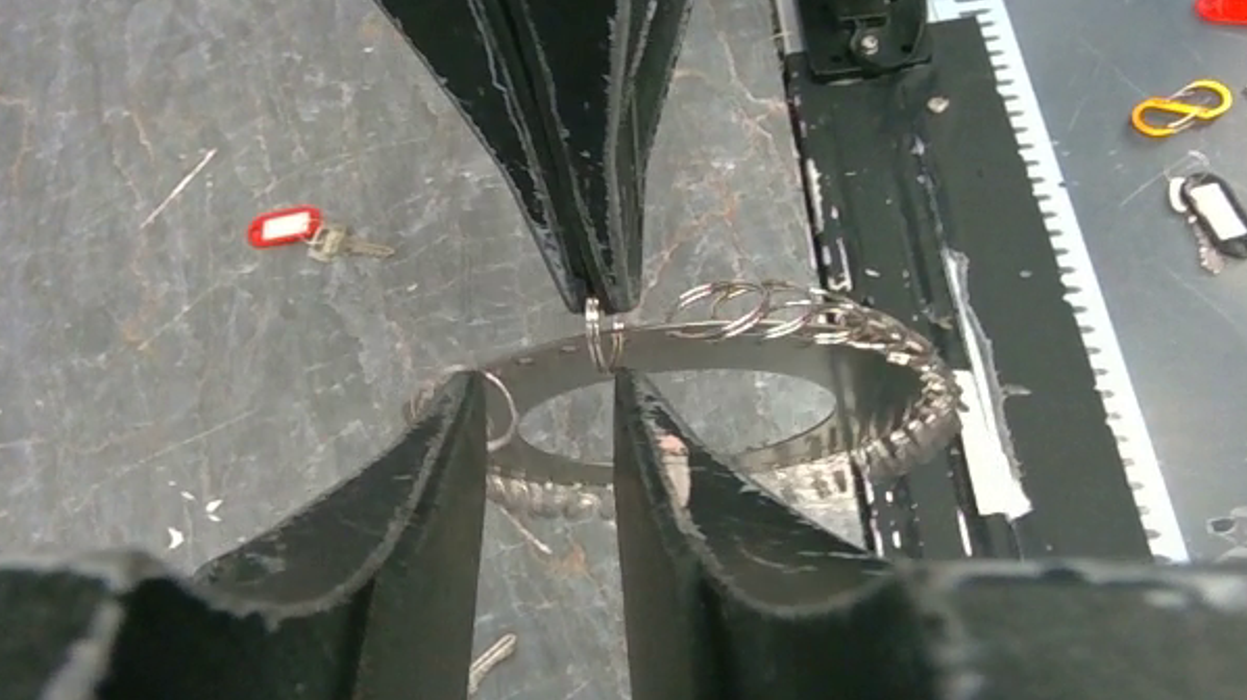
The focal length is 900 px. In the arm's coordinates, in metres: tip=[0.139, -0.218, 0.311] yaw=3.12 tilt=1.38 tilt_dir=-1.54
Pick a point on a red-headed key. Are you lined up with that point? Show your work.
Red-headed key: pixel (282, 228)
Spot straight below the gripper: (708, 622)
Offset right in the image ≈ -0.239 m
Offset up in the image ≈ 0.234 m
Image right, in the arm's axes = (cos(yaw), sin(yaw)) = (cos(3.12), sin(3.12)) = (-1.000, 0.022)
Image up, in the arm's axes = (-sin(yaw), cos(yaw)) = (-0.022, -1.000)
Move = offset right * image right + offset up * image up = -0.239 * (-1.000, 0.022) + 0.234 * (-0.022, -1.000) = (0.234, -0.239) m
New position = tip + move = (0.139, -0.218) + (0.234, -0.239) = (0.373, -0.457) m
Length of the move = sqrt(0.234^2 + (-0.239)^2) = 0.334 m
Lined up (within 0.02 m)? 0.334 >= 0.02, so no
